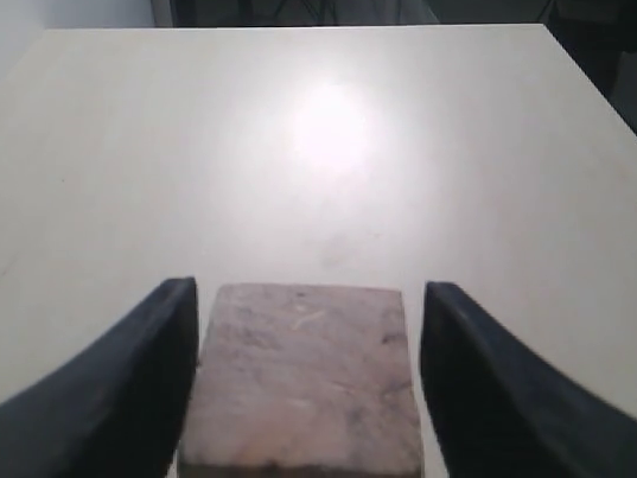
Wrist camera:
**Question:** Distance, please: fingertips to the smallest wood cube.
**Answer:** 2cm

